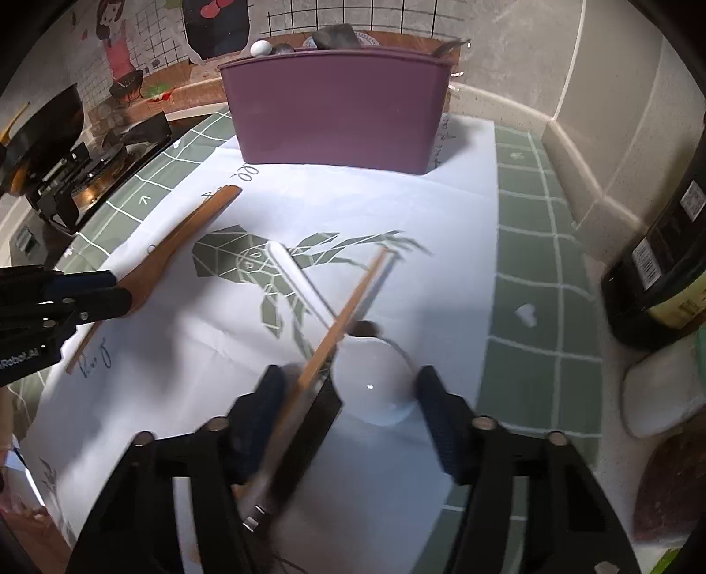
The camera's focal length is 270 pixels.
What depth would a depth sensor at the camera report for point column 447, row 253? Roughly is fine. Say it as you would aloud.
seventeen centimetres
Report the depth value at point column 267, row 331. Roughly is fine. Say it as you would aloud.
fourteen centimetres
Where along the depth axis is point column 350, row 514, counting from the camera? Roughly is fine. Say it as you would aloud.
nine centimetres
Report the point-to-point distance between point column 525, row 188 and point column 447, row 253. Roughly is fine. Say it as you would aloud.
twelve centimetres
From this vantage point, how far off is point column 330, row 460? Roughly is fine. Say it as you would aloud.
eleven centimetres
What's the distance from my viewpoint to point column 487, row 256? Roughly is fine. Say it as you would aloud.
seventeen centimetres
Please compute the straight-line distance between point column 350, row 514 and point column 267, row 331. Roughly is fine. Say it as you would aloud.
ten centimetres
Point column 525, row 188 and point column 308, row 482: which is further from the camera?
point column 525, row 188
